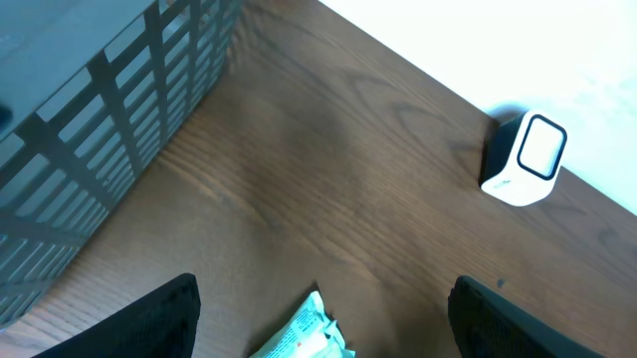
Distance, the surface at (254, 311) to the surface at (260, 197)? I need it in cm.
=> Roughly 12.7 centimeters.
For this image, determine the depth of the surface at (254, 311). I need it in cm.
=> 34.6 centimeters from the camera.
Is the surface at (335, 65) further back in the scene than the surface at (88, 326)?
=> yes
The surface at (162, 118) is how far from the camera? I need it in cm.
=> Looks like 26.1 centimeters.
